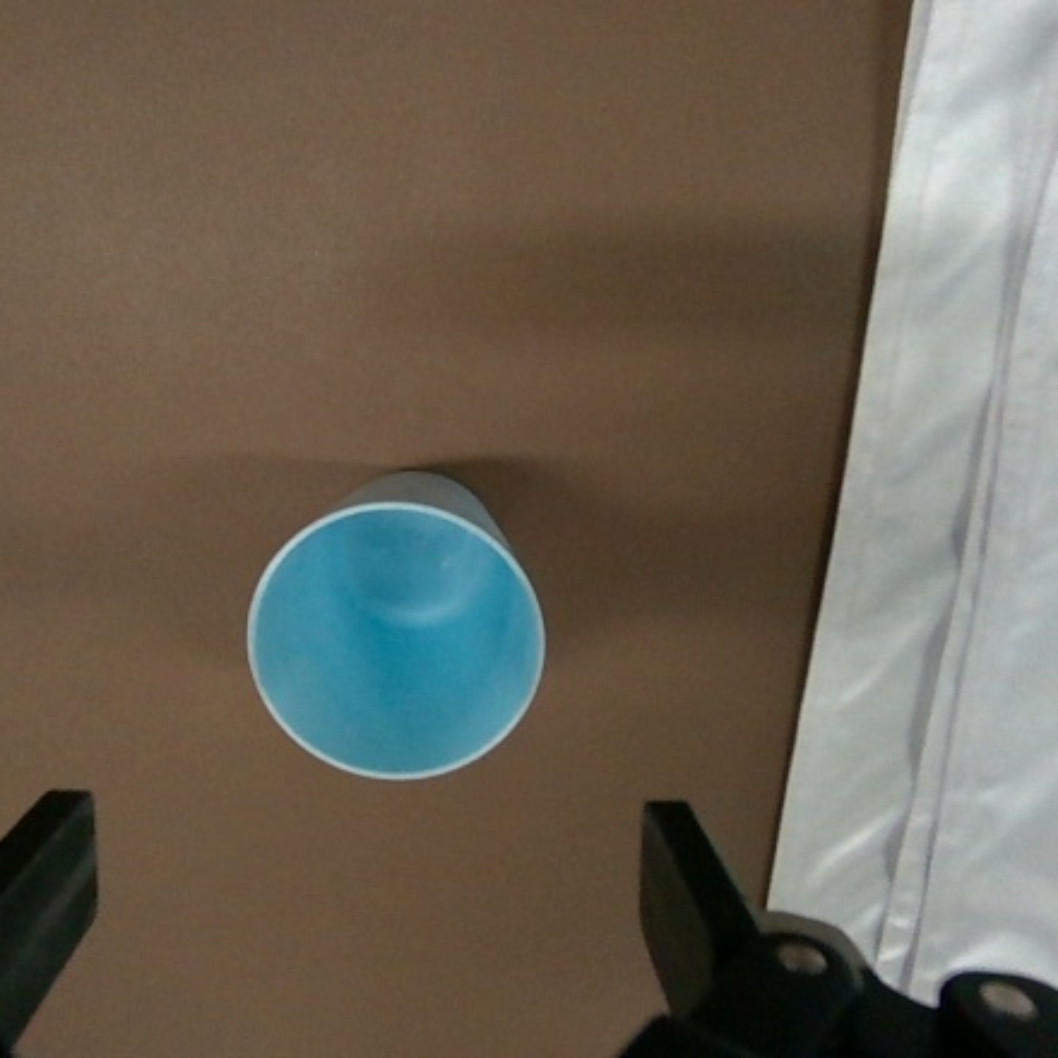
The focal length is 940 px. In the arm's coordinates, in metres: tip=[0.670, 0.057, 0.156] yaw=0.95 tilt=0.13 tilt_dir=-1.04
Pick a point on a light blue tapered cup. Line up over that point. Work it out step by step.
Light blue tapered cup: at (397, 623)
Spot straight below the gripper: (422, 577)
Gap right in the image ≈ -0.009 m
Gap up in the image ≈ -0.016 m
Image right, in the arm's axes = (cos(yaw), sin(yaw)) = (cos(0.95), sin(0.95)) = (0.582, 0.813)
Image up, in the arm's axes = (-sin(yaw), cos(yaw)) = (-0.813, 0.582)
Move = gap right × image right + gap up × image up = -0.009 × (0.582, 0.813) + (-0.016) × (-0.813, 0.582) = (0.008, -0.017) m
Goal = tip + move = (0.670, 0.057) + (0.008, -0.017) = (0.678, 0.040) m
Length of the move = √(0.008² + (-0.017)²) = 0.019 m
Lined up before the move (within 0.02 m)? 0.019 < 0.02, so yes
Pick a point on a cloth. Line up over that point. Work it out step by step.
Cloth: at (989, 804)
Spot straight below the gripper: (422, 577)
Gap right in the image ≈ 0.199 m
Gap up in the image ≈ -0.086 m
Image right, in the arm's axes = (cos(yaw), sin(yaw)) = (cos(0.95), sin(0.95)) = (0.582, 0.813)
Image up, in the arm's axes = (-sin(yaw), cos(yaw)) = (-0.813, 0.582)
Move = gap right × image right + gap up × image up = 0.199 × (0.582, 0.813) + (-0.086) × (-0.813, 0.582) = (0.186, 0.112) m
Goal = tip + move = (0.670, 0.057) + (0.186, 0.112) = (0.856, 0.169) m
Length of the move = √(0.186² + 0.112²) = 0.217 m
Lined up before the move (within 0.02 m)? 0.217 ≥ 0.02, so no
